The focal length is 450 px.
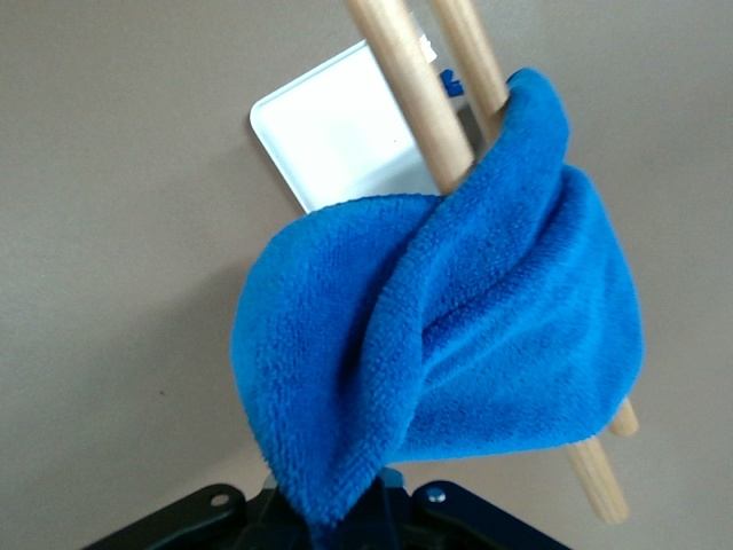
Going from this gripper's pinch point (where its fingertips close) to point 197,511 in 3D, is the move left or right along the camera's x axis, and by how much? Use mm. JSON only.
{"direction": "left", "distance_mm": 31}

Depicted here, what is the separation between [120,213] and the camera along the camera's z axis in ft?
0.76

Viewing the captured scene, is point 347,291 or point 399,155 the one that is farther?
point 399,155

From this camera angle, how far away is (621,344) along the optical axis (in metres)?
0.16

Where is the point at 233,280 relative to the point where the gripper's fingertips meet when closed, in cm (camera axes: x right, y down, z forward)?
(-6.8, -6.2, 9.1)

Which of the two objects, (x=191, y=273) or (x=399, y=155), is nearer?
(x=191, y=273)

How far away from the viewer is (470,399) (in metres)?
0.14

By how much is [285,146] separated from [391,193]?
0.07m

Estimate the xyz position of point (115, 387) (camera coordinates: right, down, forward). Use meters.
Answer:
(-0.142, 0.060, 0.245)

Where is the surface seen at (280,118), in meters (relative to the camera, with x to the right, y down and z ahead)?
(-0.050, -0.089, 0.246)

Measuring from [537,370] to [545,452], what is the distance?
24.2cm

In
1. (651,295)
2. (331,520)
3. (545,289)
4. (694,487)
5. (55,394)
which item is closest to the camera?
(331,520)

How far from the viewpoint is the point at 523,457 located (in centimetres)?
34.2

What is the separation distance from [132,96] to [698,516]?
56.7 centimetres

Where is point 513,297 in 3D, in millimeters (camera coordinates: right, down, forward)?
(41, 5, 125)

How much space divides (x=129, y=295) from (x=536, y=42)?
0.964 feet

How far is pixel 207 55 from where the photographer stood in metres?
0.23

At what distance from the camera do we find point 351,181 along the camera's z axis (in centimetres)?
26.2

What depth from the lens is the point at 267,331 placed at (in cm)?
10.4

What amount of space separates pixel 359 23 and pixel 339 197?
136 mm

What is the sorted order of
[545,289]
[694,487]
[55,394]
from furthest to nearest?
[694,487] > [55,394] > [545,289]

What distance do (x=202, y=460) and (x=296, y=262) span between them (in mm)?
209

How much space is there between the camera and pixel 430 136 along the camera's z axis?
13.8 centimetres

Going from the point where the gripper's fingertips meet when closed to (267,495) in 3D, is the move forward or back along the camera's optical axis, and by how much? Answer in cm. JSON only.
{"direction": "back", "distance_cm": 5.7}

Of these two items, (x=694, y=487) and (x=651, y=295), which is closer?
(x=651, y=295)

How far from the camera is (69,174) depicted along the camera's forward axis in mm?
223

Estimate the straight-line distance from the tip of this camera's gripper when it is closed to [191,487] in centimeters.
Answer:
15.6
